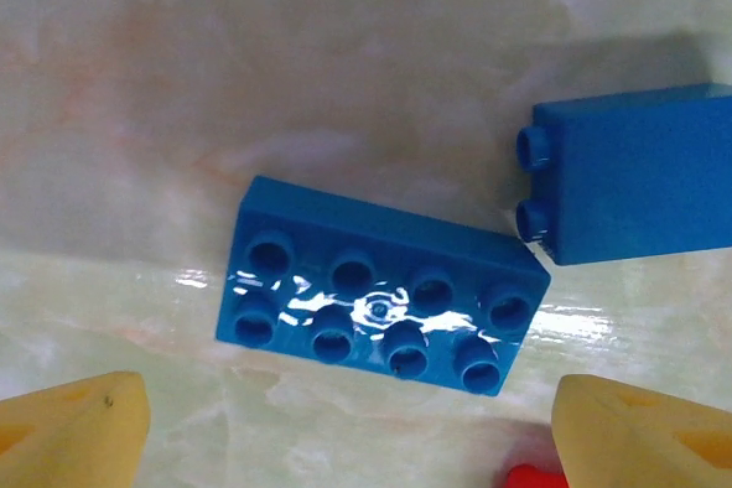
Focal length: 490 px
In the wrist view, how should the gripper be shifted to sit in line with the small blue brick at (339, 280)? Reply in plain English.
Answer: Correction is 0.2 centimetres left and 1.5 centimetres up.
